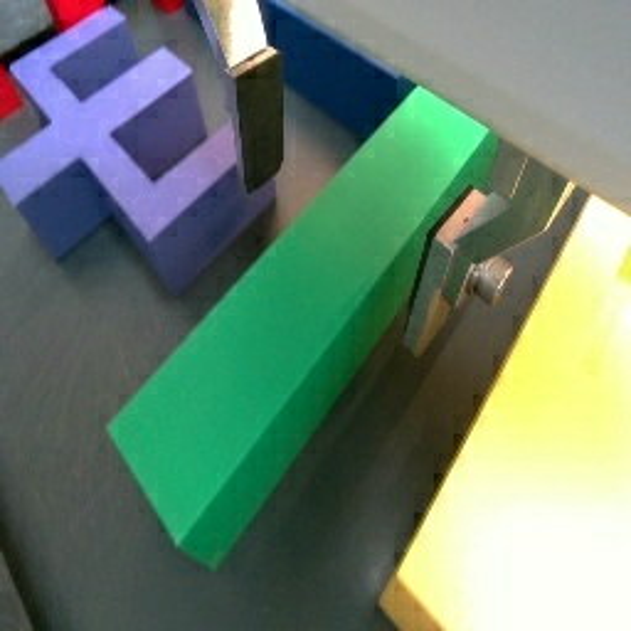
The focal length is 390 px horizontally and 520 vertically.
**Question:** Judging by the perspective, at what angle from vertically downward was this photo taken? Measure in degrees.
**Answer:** 34

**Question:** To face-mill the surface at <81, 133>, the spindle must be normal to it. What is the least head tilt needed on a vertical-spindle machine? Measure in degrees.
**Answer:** 0

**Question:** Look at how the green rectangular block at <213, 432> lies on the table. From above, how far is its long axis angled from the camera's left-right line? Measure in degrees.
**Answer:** 48

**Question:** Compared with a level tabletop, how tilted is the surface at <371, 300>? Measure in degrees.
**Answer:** 88

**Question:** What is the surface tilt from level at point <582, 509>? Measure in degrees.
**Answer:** 1

